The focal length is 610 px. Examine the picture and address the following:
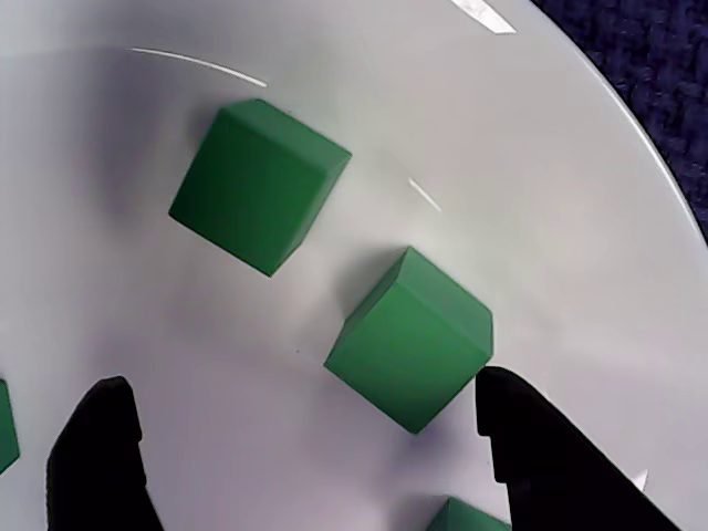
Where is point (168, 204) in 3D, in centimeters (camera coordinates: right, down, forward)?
(-4.5, -1.1, 11.1)

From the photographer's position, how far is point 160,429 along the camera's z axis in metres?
0.125

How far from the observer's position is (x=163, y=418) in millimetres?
124

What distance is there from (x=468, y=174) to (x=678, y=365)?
5.2cm

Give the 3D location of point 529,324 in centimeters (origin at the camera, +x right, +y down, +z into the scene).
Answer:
(2.4, 1.1, 10.8)

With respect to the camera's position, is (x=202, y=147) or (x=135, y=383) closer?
(x=202, y=147)

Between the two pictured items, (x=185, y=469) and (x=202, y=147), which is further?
(x=185, y=469)

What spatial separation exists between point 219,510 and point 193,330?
48 mm

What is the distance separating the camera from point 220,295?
4.55 inches

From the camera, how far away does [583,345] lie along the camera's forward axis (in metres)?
0.105

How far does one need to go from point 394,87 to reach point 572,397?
0.065m

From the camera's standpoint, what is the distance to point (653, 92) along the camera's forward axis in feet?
0.312

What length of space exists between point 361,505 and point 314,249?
5.9 cm

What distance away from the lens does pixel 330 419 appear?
122 mm

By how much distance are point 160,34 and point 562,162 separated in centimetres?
7.5

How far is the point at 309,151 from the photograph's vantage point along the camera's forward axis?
0.090 m

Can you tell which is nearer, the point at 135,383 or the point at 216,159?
the point at 216,159

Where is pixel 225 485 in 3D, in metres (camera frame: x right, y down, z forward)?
(-0.040, 0.052, 0.128)

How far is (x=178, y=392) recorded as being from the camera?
0.400 feet

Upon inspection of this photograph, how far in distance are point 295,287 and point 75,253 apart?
5.1 cm

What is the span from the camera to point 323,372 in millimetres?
119
